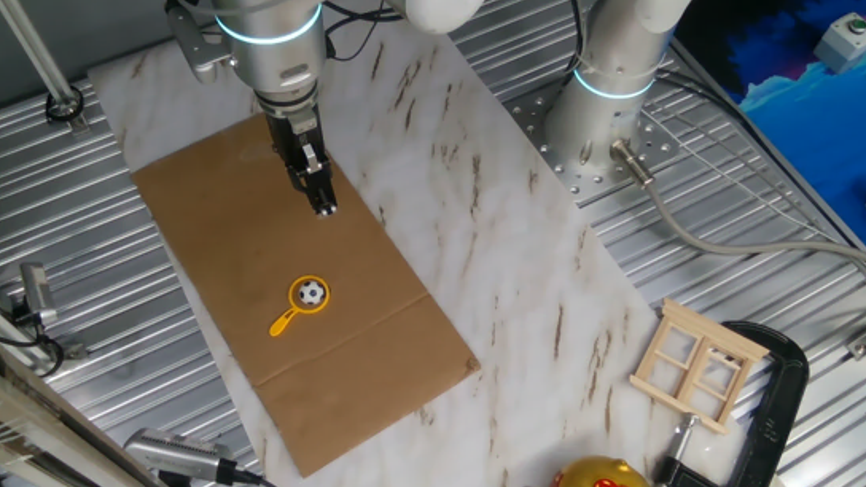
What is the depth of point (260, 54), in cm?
69.7
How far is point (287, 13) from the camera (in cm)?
65.7
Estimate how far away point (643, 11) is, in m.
0.93
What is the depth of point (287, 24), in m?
0.67
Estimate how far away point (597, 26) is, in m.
1.00
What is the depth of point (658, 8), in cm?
91.9
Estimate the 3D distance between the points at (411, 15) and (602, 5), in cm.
44.8
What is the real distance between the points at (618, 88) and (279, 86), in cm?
54.1
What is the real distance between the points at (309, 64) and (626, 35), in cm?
46.8
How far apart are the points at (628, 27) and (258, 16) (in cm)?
52.8
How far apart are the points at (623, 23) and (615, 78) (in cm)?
9.7
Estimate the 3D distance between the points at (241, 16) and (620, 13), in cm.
52.8
